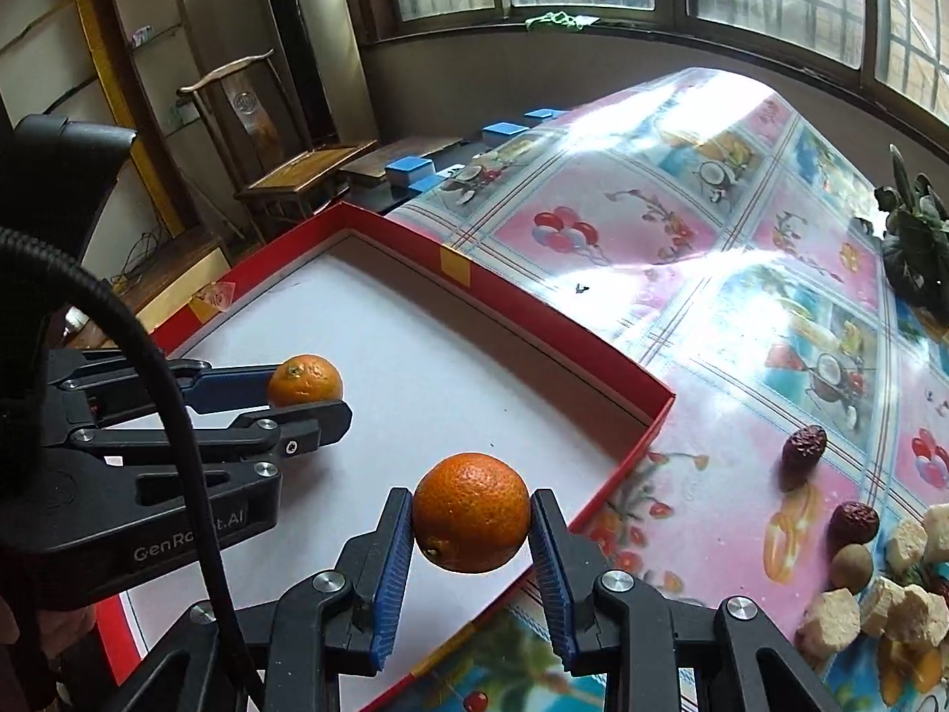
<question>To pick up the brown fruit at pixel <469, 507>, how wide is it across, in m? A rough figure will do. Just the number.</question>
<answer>0.03</answer>
